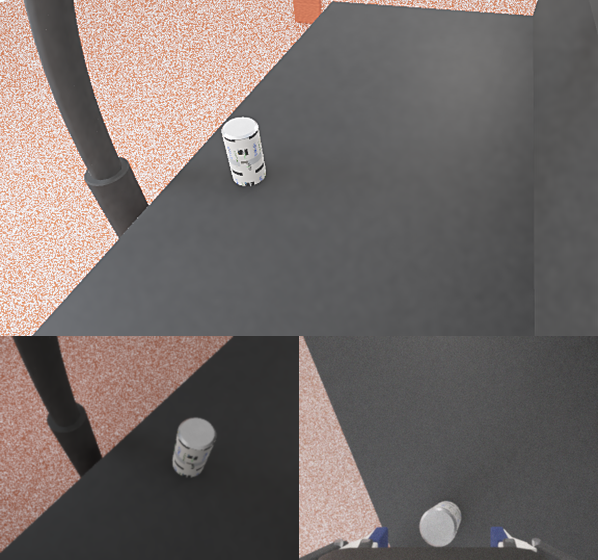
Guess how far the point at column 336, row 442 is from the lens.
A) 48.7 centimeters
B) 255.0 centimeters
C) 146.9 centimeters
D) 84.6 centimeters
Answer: C) 146.9 centimeters
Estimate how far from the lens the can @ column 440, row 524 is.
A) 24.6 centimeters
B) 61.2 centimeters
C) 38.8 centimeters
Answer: C) 38.8 centimeters
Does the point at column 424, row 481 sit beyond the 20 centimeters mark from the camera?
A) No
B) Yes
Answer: B) Yes
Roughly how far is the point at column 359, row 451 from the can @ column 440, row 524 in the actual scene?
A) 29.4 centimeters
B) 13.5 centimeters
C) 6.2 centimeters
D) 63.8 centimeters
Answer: A) 29.4 centimeters
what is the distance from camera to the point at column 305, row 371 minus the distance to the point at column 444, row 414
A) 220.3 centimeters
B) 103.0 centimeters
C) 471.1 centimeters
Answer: B) 103.0 centimeters
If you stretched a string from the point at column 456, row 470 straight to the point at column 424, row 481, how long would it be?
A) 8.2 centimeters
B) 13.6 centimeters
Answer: A) 8.2 centimeters
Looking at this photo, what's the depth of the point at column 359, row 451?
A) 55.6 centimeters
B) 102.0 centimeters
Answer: A) 55.6 centimeters
